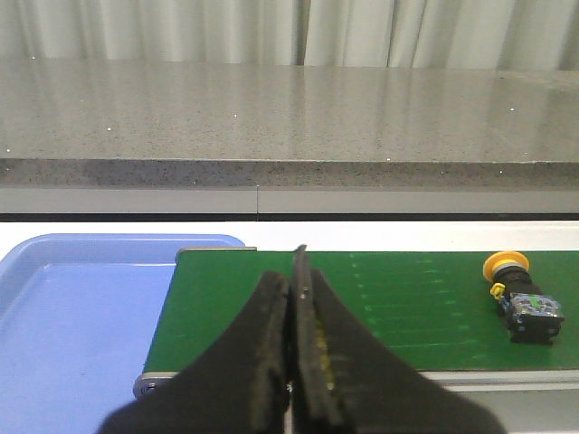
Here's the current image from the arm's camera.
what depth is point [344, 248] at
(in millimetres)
The depth is 573 millimetres.
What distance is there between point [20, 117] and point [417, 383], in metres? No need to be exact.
It comes to 0.79 metres.
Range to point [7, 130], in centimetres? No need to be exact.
Maybe 65 centimetres.
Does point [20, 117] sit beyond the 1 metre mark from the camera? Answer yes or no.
no
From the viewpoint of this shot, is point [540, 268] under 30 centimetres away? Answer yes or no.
no
